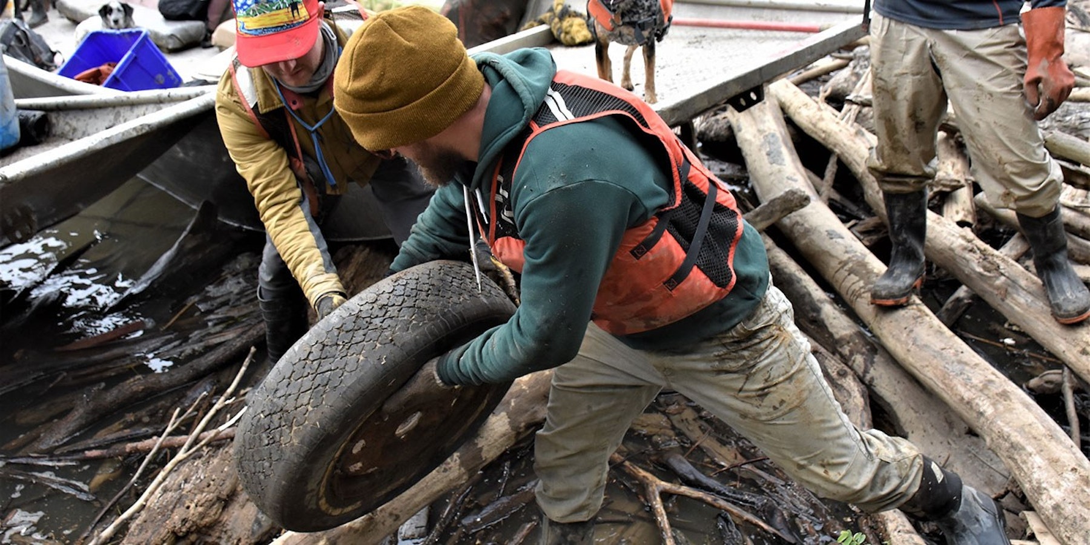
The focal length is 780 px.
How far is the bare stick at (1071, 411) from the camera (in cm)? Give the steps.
Opposite edges: (1066, 366), (1074, 443)
Physical size ≈ 36.4 cm
Apparent size = √((1074 − 1066)² + (443 − 366)²) = 77 px
Depth = focal length × physical size ÷ apparent size = 780 × 36.4 ÷ 77 = 368.7 cm
